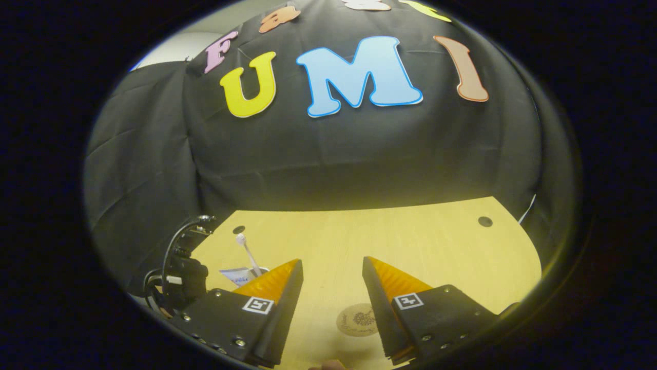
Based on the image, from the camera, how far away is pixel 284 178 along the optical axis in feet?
2.294

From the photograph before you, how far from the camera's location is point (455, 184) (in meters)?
0.479

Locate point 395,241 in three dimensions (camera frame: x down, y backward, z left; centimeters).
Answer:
(16.4, -41.2, -18.4)

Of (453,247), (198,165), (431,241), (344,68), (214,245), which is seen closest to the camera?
(453,247)

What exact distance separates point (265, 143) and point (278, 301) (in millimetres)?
691

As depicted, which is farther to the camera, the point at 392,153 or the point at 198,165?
the point at 198,165

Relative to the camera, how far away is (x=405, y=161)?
508mm

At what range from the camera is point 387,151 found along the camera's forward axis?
20.21 inches

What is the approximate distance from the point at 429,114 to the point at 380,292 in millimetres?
551

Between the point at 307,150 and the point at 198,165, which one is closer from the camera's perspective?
the point at 307,150

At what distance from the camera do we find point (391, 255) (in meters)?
0.369

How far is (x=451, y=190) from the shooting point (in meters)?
0.493

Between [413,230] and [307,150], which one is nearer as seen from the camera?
[413,230]

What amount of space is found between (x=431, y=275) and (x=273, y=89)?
0.859m

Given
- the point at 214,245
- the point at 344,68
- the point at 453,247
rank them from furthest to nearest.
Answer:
the point at 214,245
the point at 344,68
the point at 453,247

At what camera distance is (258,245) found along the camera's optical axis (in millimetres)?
500

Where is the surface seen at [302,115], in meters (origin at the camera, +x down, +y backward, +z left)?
(-0.309, -0.551, 0.099)

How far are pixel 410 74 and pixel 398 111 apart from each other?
0.543 ft

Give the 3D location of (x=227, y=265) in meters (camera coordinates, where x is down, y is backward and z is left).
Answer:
(0.273, -0.401, 0.321)

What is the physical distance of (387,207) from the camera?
60.6cm

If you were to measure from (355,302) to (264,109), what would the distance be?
0.792m

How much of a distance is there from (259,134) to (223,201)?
1.951 ft

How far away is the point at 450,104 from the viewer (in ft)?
1.171
